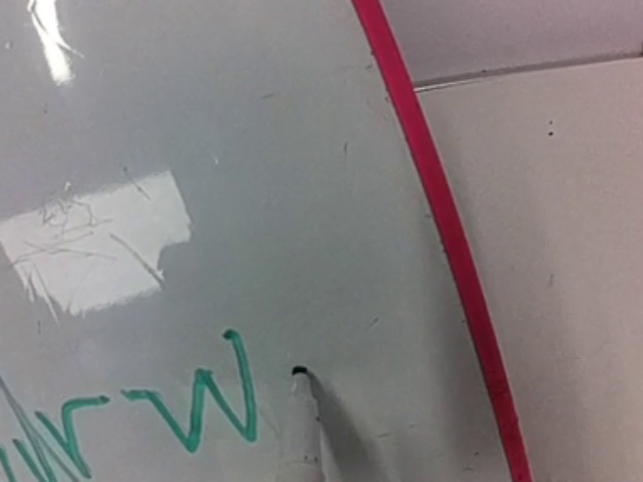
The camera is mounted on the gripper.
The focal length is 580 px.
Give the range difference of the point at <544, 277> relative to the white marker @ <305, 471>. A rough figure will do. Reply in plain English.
8 inches behind.
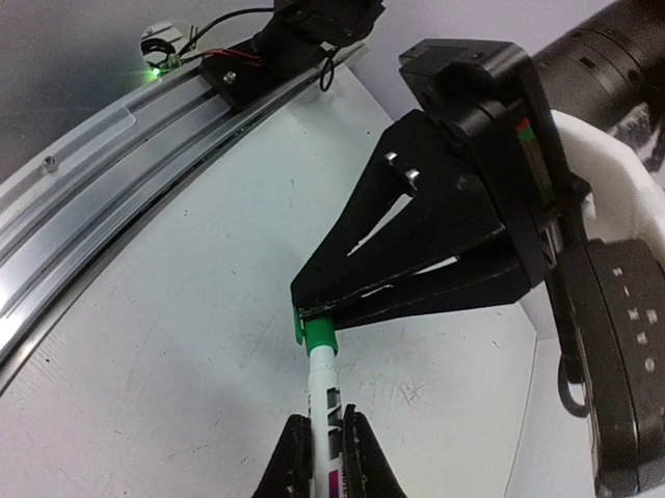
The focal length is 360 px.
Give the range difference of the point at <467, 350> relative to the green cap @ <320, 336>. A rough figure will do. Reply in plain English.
15 inches behind.
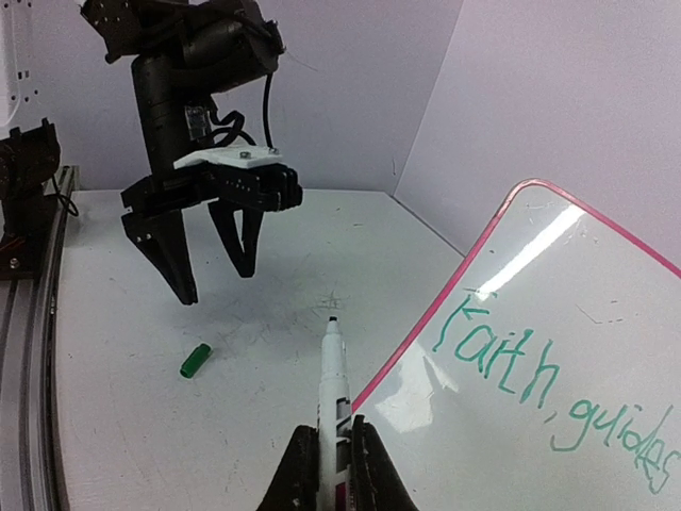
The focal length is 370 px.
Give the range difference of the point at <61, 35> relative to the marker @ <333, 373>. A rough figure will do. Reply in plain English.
11 inches behind.
